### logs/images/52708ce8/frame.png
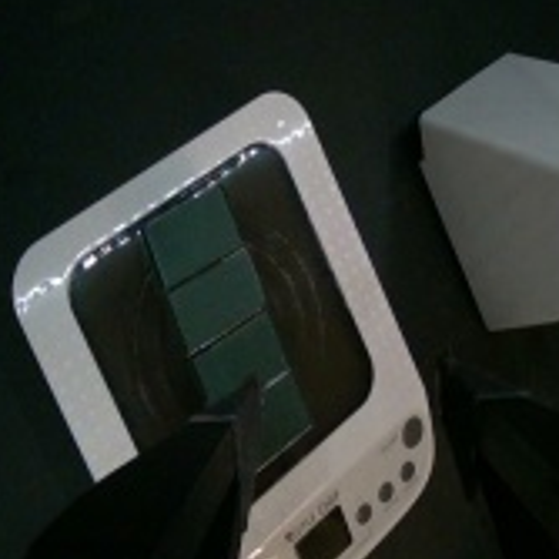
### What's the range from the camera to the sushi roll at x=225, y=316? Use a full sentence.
The camera sees the sushi roll at x=225, y=316 at a depth of 0.213 meters.

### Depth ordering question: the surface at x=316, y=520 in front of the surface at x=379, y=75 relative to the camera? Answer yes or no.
Yes.

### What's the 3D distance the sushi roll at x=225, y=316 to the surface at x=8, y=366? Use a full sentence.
The surface at x=8, y=366 lies at a distance from the sushi roll at x=225, y=316 of about 0.105 meters.

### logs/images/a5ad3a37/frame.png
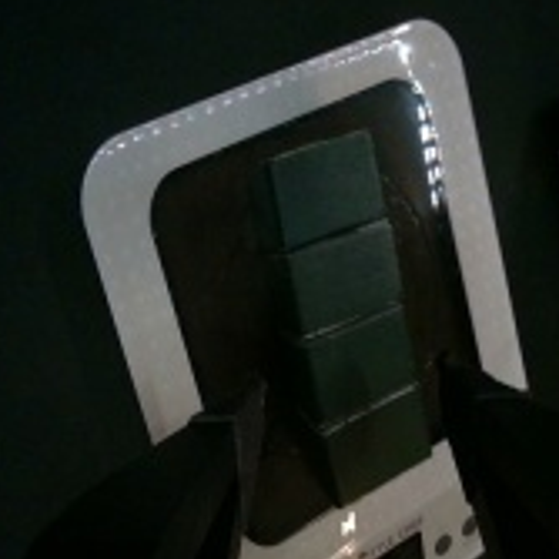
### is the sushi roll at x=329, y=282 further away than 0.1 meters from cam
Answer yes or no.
Yes.

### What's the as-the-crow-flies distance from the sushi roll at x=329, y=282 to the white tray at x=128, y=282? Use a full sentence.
From the sushi roll at x=329, y=282 to the white tray at x=128, y=282 it is 0.070 meters.

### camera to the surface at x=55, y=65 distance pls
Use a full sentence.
The image puts the surface at x=55, y=65 at a depth of 0.195 meters.

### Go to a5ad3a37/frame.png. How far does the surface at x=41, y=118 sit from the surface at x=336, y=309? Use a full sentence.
A straight line from the surface at x=336, y=309 to the surface at x=41, y=118 would be 0.116 meters long.

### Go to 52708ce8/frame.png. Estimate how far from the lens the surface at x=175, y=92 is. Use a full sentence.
From where the picture was taken, the surface at x=175, y=92 is about 0.271 meters away.

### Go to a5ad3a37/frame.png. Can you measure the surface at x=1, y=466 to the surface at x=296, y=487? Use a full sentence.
The estimated distance from the surface at x=296, y=487 to the surface at x=1, y=466 is 0.107 meters.

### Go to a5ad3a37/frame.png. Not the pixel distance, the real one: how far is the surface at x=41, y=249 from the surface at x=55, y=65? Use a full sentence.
distance from the surface at x=41, y=249 to the surface at x=55, y=65 is roughly 0.049 meters

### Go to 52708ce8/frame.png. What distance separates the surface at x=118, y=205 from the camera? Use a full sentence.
The surface at x=118, y=205 lies at roughly 0.244 meters from the camera.

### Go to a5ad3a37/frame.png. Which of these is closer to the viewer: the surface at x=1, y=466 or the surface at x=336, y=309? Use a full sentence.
Of the surface at x=1, y=466 and the surface at x=336, y=309, the shallower in depth is the surface at x=336, y=309.

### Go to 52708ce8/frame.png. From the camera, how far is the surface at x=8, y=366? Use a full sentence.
The surface at x=8, y=366 lies at roughly 0.243 meters from the camera.

